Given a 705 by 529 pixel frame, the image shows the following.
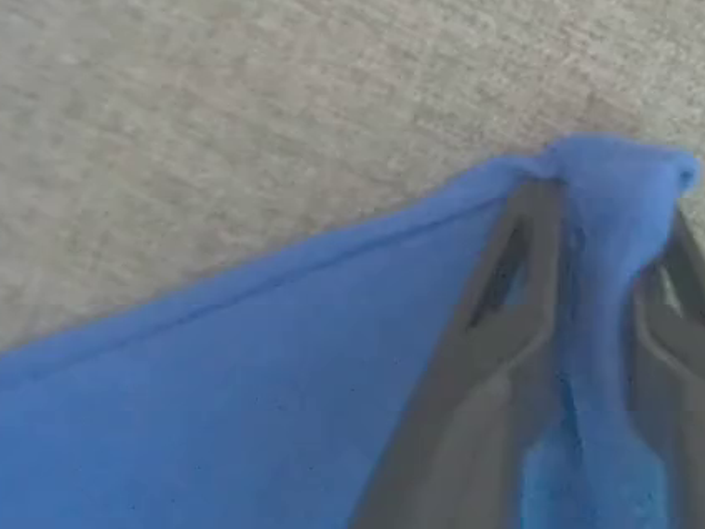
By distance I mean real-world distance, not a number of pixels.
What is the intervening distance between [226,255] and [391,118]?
27 millimetres

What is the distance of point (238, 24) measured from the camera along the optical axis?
0.103 m

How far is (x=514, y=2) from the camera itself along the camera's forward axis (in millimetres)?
97

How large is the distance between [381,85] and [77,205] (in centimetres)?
4.0

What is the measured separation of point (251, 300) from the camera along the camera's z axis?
11.0 cm

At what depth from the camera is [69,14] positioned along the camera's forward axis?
4.20 inches

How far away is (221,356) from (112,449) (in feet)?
0.058

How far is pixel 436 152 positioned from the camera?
10.2cm

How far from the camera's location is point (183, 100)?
10.6 centimetres

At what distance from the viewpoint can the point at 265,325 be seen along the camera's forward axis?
0.110 meters

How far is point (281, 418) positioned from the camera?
0.364 ft

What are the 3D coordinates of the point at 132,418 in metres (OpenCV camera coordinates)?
(-0.026, 0.018, 0.115)

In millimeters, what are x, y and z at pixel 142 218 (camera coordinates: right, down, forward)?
(-25, -6, 110)

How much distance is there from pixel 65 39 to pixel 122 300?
3.3 cm

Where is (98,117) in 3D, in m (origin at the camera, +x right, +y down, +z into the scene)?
(-0.030, -0.018, 0.108)

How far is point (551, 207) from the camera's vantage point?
9.3 centimetres

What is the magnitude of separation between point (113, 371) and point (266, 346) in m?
0.019
